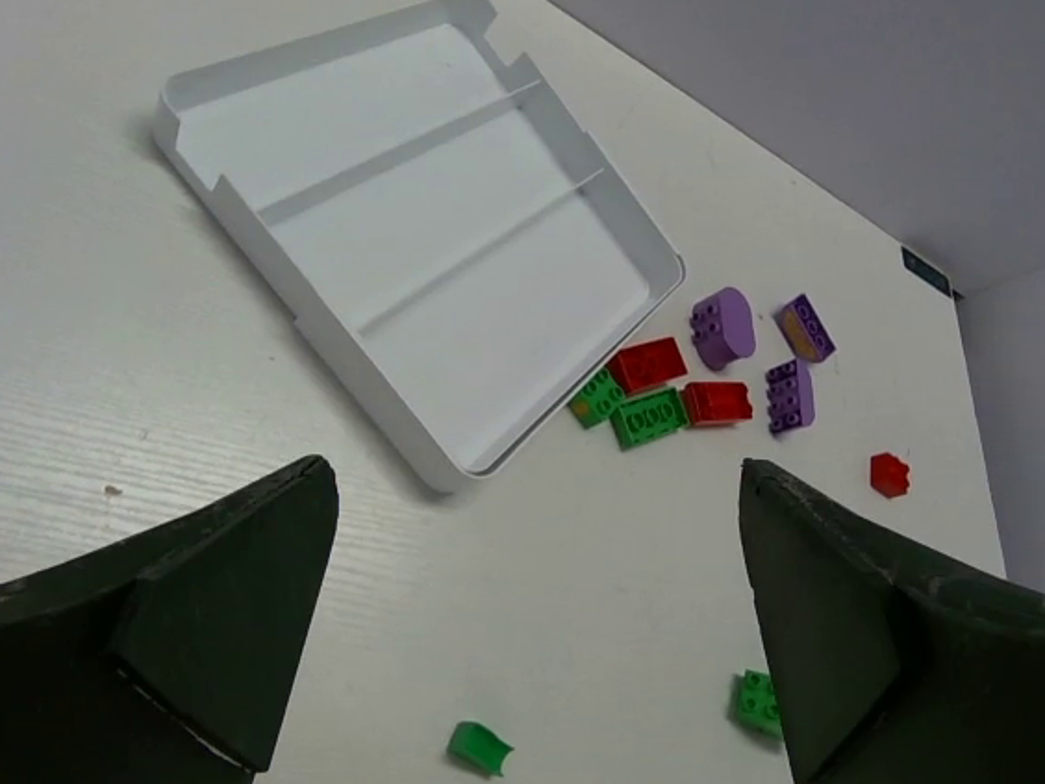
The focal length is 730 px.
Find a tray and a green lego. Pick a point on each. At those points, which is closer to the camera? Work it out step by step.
Tray: at (453, 241), depth ≈ 48.3 cm
Green lego: at (654, 414), depth ≈ 54.0 cm
Comparison: 48.3 < 54.0
Closer to the camera: tray
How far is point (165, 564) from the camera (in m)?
0.09
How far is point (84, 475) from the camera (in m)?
0.33
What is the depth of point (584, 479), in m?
0.49
